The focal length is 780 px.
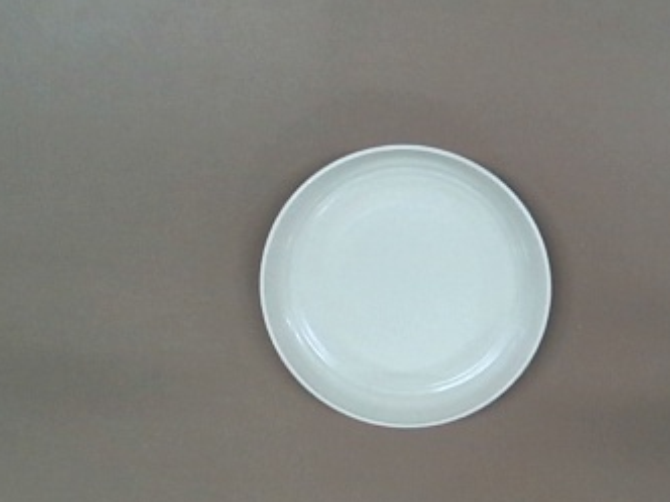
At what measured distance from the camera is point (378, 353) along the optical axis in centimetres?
56.4

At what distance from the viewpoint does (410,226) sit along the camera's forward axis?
54.4cm

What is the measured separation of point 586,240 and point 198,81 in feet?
0.942

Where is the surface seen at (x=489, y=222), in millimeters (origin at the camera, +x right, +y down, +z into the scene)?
(107, -19, 531)

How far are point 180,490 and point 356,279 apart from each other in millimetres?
220

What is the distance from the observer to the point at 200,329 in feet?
1.925

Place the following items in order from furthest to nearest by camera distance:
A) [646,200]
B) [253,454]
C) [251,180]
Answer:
[253,454]
[251,180]
[646,200]

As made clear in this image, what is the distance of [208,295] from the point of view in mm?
581

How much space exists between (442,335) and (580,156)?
0.158 meters

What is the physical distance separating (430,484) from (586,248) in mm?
213

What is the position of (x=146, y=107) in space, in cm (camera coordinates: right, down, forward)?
(-12.7, -9.7, 56.3)

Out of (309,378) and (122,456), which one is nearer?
(309,378)

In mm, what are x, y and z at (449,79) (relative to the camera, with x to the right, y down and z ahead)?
(77, -115, 525)

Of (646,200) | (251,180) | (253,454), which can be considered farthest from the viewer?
(253,454)

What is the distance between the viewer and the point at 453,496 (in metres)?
0.579

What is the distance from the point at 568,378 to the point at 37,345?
0.392 metres

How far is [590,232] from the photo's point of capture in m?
0.527

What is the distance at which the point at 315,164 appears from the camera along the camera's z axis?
1.806 ft

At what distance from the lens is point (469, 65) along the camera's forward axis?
52.1 centimetres

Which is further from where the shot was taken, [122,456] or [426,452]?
[122,456]

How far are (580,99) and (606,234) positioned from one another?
94 mm

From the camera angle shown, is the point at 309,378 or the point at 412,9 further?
the point at 309,378

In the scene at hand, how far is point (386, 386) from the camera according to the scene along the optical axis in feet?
1.850
